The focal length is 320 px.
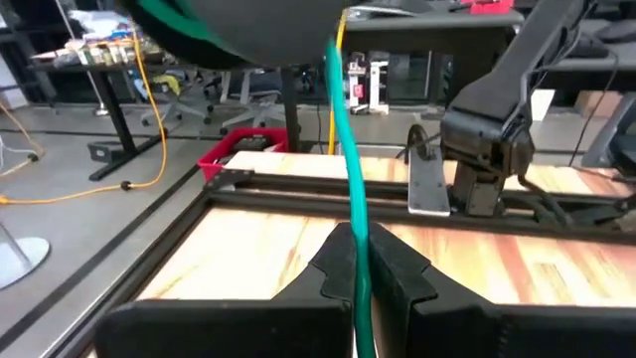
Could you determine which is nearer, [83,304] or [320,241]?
[320,241]

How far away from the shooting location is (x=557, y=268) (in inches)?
13.33

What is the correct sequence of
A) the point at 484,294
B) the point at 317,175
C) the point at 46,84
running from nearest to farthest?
the point at 484,294 < the point at 317,175 < the point at 46,84

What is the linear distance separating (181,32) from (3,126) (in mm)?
4646

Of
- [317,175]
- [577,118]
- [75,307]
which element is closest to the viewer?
[317,175]

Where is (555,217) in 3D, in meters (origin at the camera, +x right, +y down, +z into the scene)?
(0.273, 0.041, 0.371)

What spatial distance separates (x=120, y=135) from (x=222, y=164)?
1.080 metres

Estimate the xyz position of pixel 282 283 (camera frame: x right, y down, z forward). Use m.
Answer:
(-0.041, 0.109, 0.344)

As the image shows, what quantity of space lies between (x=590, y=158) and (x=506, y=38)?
2.853 ft

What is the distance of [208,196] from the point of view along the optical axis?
466mm

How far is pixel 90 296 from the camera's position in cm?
137.0

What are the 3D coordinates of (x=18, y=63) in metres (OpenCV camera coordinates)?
(-3.408, -1.340, 3.593)

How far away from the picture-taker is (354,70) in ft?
9.721

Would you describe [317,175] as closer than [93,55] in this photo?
Yes

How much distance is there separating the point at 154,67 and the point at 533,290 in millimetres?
1937

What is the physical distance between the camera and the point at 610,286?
315 millimetres

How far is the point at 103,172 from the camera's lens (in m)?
2.327

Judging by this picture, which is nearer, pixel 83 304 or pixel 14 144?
pixel 83 304

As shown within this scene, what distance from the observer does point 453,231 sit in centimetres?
39.8

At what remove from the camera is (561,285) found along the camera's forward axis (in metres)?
0.320

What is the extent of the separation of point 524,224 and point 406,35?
483 mm

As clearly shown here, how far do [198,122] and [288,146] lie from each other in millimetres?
1373

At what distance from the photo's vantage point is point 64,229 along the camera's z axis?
1798 mm
